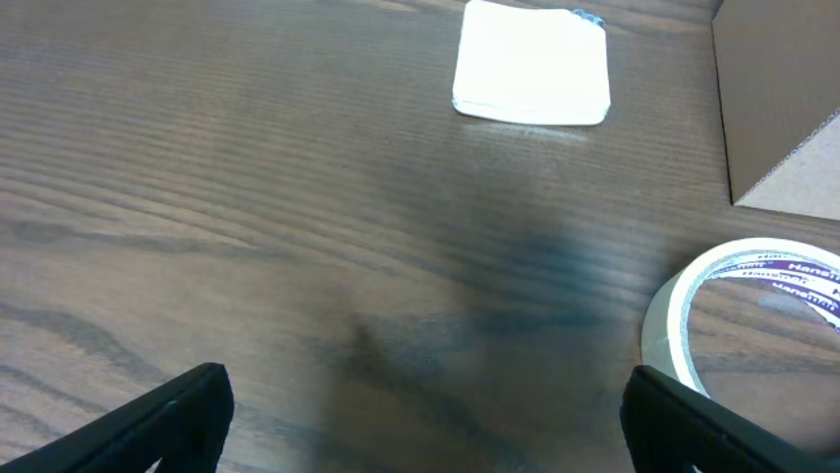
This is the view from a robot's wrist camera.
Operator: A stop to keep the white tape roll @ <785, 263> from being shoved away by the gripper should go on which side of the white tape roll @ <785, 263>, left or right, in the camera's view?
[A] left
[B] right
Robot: B
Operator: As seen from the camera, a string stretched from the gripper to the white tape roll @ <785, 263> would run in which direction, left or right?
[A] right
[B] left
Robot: A
